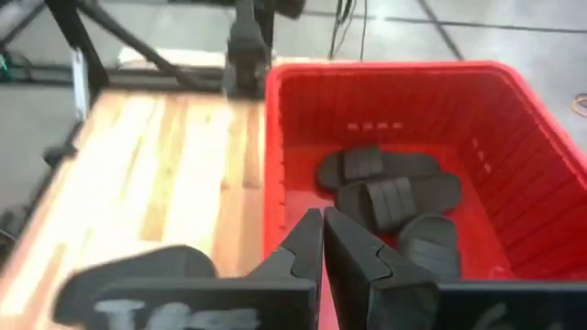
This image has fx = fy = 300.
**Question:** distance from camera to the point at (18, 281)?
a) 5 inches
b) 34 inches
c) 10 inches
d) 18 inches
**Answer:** d)

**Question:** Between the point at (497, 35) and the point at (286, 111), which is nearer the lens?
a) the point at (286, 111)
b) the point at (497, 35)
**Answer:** a)

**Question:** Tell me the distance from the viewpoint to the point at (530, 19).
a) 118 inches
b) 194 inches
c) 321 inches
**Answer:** a)

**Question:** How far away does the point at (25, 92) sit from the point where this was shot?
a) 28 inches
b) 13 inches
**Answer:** a)

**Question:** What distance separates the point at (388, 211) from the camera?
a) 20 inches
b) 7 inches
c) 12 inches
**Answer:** a)

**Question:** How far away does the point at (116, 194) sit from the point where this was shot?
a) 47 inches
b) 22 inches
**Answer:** b)

